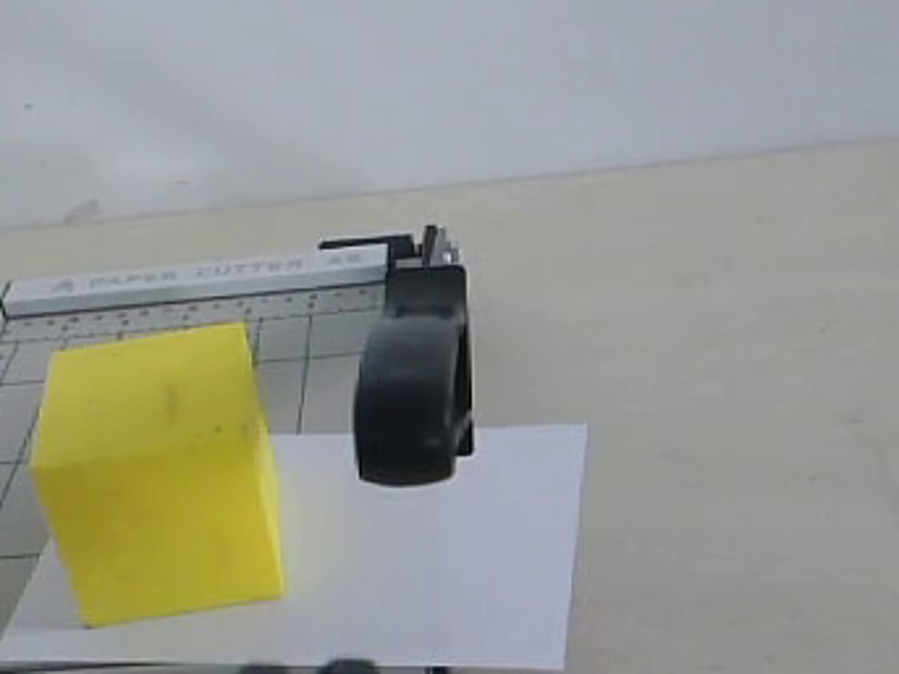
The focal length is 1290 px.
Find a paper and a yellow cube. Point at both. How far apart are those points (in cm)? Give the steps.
Paper: pixel (454, 570), depth ≈ 37.5 cm
Yellow cube: pixel (150, 452), depth ≈ 34.4 cm
Difference in the image plane ≈ 9.2 cm
Depth difference = 37.5 − 34.4 = 3.1 cm
Straight-line distance = √(difference in the image plane² + depth difference²) = √(9.2² + 3.1²) = 9.7 cm
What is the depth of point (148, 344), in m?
0.387
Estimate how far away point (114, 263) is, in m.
0.645
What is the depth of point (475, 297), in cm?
56.7
